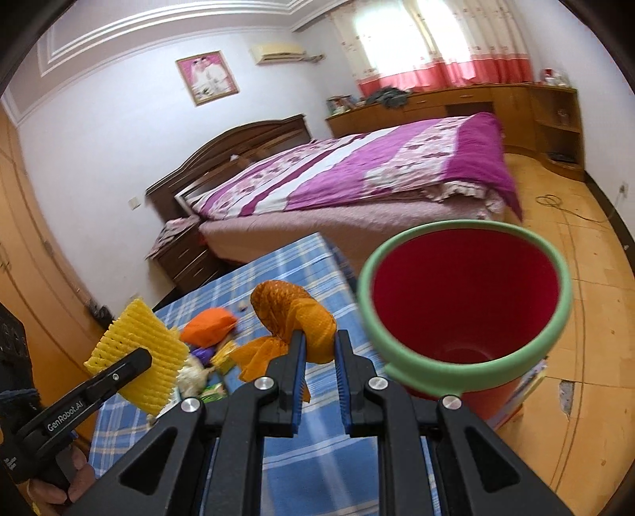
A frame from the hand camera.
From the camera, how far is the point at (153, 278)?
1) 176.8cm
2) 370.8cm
1) 176.8cm
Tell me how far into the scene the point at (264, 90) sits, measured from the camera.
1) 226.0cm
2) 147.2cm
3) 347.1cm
1) 226.0cm
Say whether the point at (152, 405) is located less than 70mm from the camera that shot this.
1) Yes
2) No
2) No
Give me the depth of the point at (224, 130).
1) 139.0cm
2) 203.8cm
2) 203.8cm
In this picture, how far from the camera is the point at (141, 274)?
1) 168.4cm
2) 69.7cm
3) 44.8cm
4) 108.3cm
1) 168.4cm
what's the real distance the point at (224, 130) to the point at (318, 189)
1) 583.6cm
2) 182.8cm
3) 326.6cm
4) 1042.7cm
2) 182.8cm
